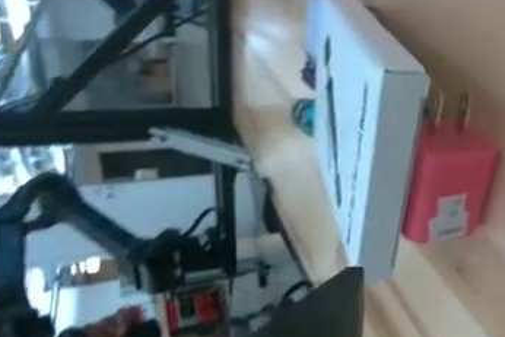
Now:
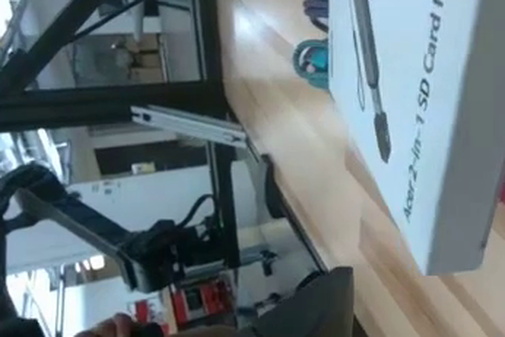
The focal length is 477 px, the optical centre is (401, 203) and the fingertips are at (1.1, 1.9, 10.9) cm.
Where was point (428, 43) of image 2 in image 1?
[357, 145]
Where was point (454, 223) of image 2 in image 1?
[372, 249]
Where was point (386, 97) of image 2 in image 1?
[340, 164]
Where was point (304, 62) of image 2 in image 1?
[299, 114]
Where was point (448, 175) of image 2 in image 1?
[366, 223]
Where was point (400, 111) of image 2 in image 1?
[345, 178]
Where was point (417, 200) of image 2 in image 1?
[352, 234]
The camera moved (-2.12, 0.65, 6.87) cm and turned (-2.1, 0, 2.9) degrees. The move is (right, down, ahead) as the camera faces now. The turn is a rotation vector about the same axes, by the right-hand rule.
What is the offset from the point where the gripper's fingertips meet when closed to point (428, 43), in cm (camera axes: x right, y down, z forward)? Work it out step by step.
Same point in image 1: (357, 145)
Lens distortion: small
Corrected for the turn = (357, 145) rotated by (2.1, 0, -2.9) degrees = (353, 129)
Parallax in y = 129 − 43 = 86 px
Pixels from centre = 129 − 203 = -74 px
Depth = (focal length × move down − pixels from centre × move ahead) ÷ parallax = (477 × 0.65 − (-74) × 6.87) ÷ 86 = (310.05 − (-508.38)) ÷ 86 = 818.43 ÷ 86 = 9.5 cm
Right of the camera = (x − centre x) × depth ÷ focal length = (428 − 401) × 9.5 ÷ 477 = 0.5 cm
Down from the camera = (y − centre y) × depth ÷ focal length = (43 − 203) × 9.5 ÷ 477 = -3.2 cm
Offset = (right, down, depth) − fingertips = (0.5, -3.2, 9.5) − (1.1, 1.9, 10.9) = (-0.6, -5.1, -1.4) cm
Between the fingers? no
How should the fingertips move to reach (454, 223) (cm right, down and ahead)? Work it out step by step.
Same point in image 1: (372, 249)
Lens distortion: small
Corrected for the turn = (372, 249) rotated by (2.1, 0, -2.9) degrees = (374, 233)
Parallax in x = 374 − 454 = -80 px
Pixels from centre = 374 − 401 = -27 px
Depth = (focal length × move right − pixels from centre × move ahead) ÷ parallax = (477 × (-2.12) − (-27) × 6.87) ÷ (-80) = (-1011.24 − (-185.49)) ÷ (-80) = -825.75 ÷ (-80) = 10.3 cm
Right of the camera = (x − centre x) × depth ÷ focal length = (454 − 401) × 10.3 ÷ 477 = 1.1 cm
Down from the camera = (y − centre y) × depth ÷ focal length = (223 − 203) × 10.3 ÷ 477 = 0.4 cm
Offset = (right, down, depth) − fingertips = (1.1, 0.4, 10.3) − (1.1, 1.9, 10.9) = (0.0, -1.5, -0.6) cm
Between the fingers? maybe
